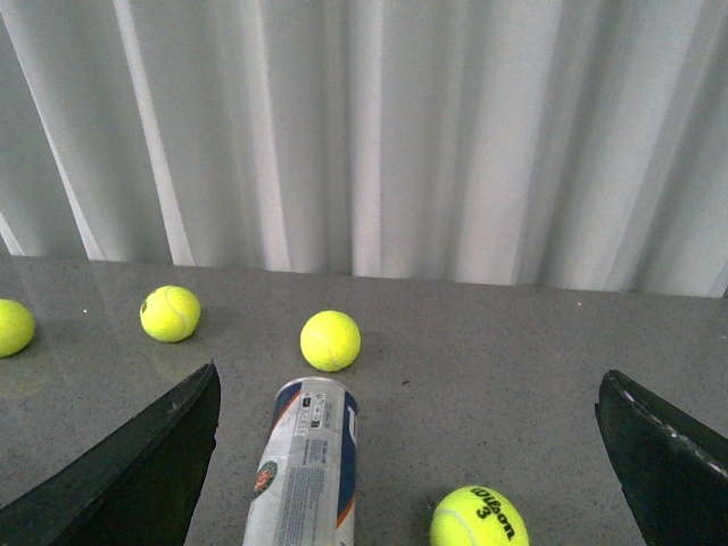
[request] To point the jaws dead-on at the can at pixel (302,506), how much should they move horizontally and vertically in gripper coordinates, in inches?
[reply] left 2.0 in; down 8.7 in
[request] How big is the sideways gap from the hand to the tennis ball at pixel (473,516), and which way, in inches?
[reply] right 2.7 in
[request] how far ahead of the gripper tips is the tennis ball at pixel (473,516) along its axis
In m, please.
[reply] 0.112 m
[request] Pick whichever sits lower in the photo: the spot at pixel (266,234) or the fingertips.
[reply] the fingertips
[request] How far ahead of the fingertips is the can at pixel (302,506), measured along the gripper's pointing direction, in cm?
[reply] 11.3 cm
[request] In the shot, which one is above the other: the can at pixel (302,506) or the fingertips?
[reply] the fingertips
